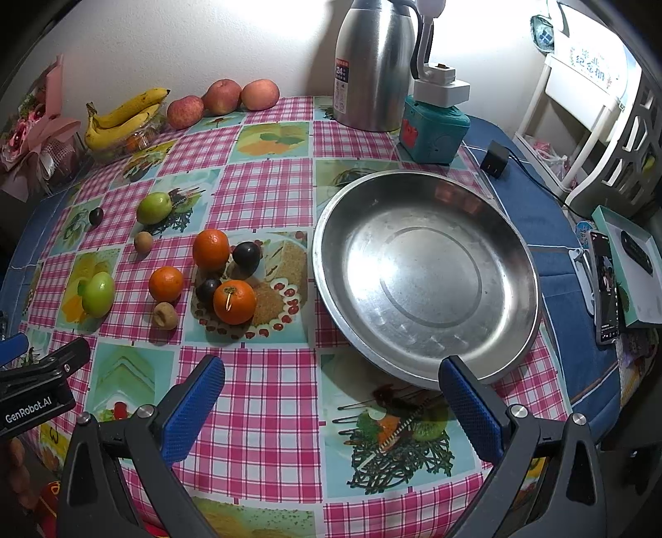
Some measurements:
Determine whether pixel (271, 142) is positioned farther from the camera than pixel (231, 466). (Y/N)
Y.
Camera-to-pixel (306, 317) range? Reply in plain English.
The distance between the lens and pixel (306, 317) is 21.2 centimeters.
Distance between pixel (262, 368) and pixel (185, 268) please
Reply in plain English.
Pixel (262, 368) and pixel (185, 268) are 13.3 centimeters apart.
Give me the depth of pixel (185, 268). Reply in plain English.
Measured from the camera, pixel (185, 268) is 23.1 centimeters away.
